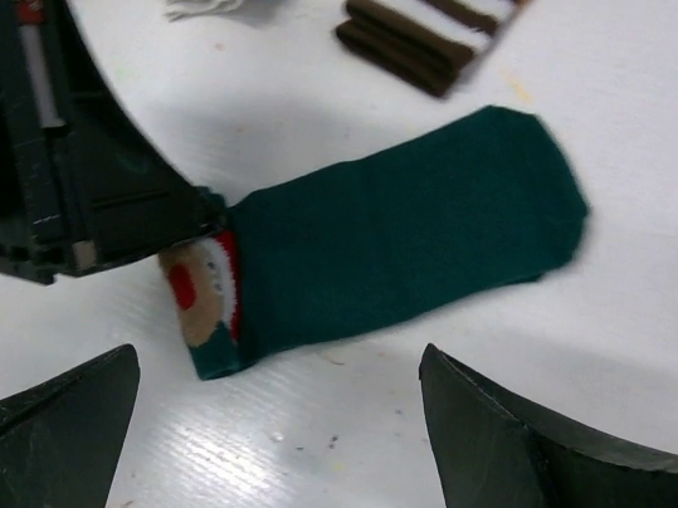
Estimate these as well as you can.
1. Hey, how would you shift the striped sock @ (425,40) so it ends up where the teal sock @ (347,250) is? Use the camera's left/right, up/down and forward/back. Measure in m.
Left: 0.039 m, down: 0.103 m, back: 0.001 m.
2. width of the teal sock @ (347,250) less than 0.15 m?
Yes.
